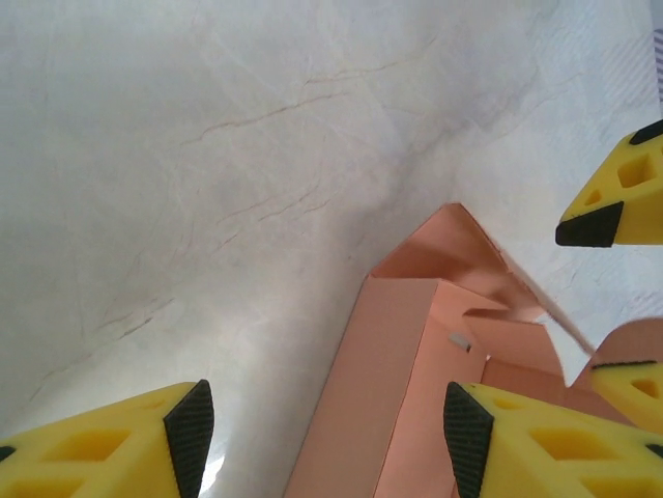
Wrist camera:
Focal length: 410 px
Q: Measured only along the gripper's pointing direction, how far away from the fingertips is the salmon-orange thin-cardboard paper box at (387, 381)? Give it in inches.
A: 1.2
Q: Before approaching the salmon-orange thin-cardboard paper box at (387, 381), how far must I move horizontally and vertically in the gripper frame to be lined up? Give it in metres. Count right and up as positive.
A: (+0.019, -0.023)
